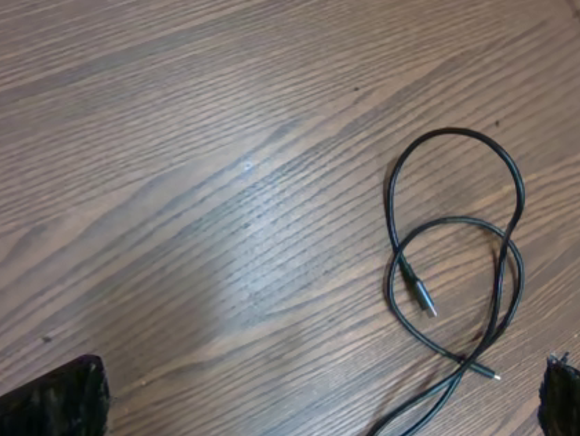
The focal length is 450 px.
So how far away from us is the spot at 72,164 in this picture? Approximately 12.5 inches.
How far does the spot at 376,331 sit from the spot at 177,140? About 8.0 inches, straight-line.
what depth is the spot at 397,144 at I'd say 14.0 inches.
